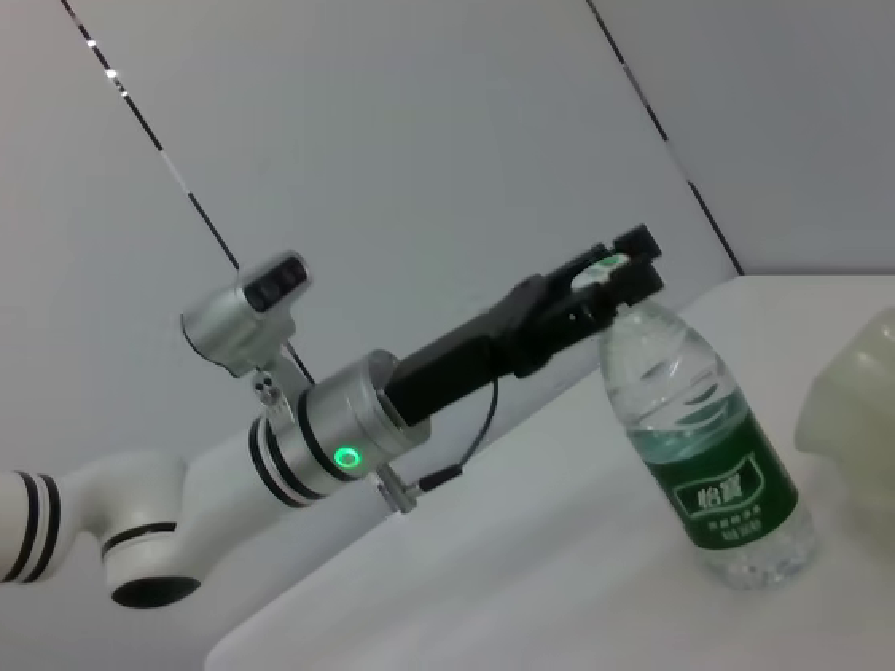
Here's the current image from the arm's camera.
Edge to edge, how wide is the bottle at pixel (698,448)? Reply in plain English.
Answer:
About 0.057 m.
How long would the bottle at pixel (698,448) be if I held it up to a ruler? Reply in plain English.
Answer:
Best guess, 0.154 m.
How far back from the lens is the bottle at pixel (698,448)? Reply in plain English.
Answer:
It's 0.465 m away.
